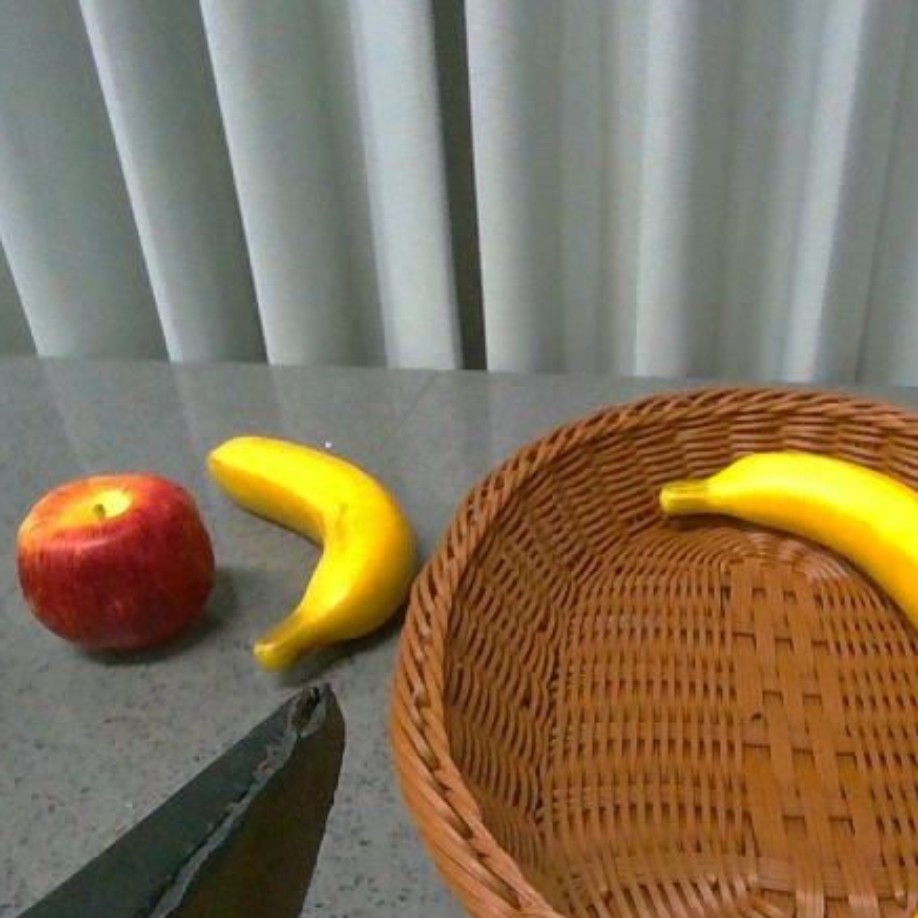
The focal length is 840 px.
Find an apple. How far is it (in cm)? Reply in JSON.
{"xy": [116, 566], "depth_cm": 31.8}
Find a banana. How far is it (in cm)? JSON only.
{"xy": [299, 488], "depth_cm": 39.8}
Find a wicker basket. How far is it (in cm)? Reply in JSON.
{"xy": [696, 772], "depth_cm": 28.1}
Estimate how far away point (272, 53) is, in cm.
55.1
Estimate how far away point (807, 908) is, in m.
0.239
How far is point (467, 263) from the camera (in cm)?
61.9
